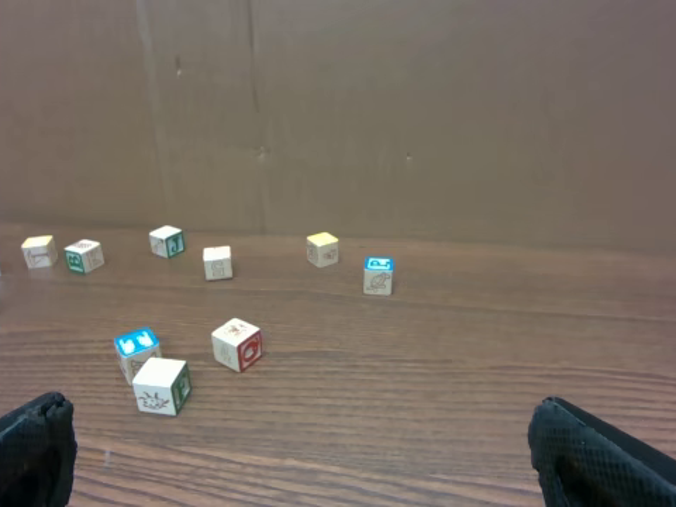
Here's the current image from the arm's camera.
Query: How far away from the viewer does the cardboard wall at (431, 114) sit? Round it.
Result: 56 cm
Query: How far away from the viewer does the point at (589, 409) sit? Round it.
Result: 35 cm
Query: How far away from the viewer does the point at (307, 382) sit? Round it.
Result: 37 cm
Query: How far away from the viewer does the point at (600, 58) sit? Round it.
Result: 52 cm
